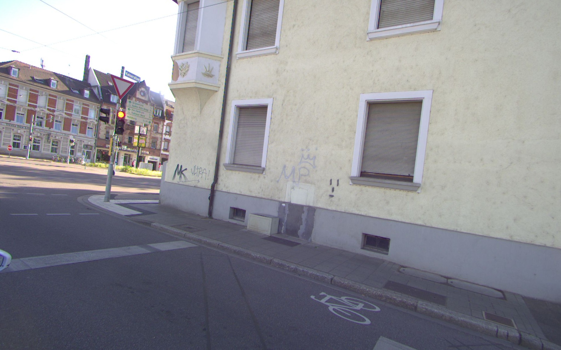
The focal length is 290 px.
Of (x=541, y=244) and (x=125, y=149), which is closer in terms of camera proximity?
(x=541, y=244)

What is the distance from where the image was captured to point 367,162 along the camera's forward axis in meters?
6.85

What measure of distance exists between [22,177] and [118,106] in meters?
49.1

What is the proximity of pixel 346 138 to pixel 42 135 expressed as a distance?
57889mm

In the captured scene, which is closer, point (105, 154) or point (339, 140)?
point (339, 140)

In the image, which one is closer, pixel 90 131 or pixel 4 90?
pixel 4 90

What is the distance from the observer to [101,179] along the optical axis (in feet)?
66.0

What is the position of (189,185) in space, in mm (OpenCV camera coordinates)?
(-3106, 76, 9715)

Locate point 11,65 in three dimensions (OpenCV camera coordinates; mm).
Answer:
(-43196, -18142, 46121)

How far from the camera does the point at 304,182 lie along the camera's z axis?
7492 millimetres

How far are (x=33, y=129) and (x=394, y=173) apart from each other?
58735mm

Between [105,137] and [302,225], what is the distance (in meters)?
60.4

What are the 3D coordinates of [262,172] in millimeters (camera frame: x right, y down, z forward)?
(-554, -283, 8118)

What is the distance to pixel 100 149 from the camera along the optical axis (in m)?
55.4

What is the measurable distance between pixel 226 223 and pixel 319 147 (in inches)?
138

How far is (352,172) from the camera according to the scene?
683cm

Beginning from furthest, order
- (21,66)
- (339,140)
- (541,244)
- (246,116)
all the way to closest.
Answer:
(21,66) > (246,116) > (339,140) > (541,244)

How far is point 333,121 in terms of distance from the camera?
714cm

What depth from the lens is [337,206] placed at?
275 inches

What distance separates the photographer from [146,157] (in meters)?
63.0

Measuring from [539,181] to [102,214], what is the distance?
10.1 metres

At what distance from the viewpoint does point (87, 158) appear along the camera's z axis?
53.8m

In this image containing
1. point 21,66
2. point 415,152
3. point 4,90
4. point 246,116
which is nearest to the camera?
point 415,152
